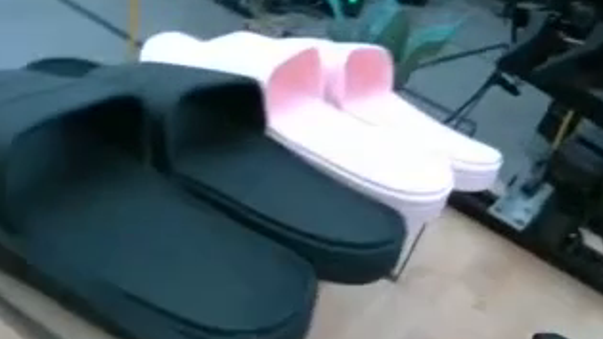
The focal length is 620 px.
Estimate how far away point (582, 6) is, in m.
0.578
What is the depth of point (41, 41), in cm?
273.3
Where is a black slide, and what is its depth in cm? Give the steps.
Location: (228, 163)
Edges: (129, 65), (391, 267)
Span in the image = √((391 - 129)² + (267 - 65)²) = 331 px
Actual span ≈ 17.3 cm
Distance from the camera = focal length · actual span / span in the image = 620 · 17.3 / 331 = 32.4 cm
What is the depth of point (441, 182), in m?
0.408
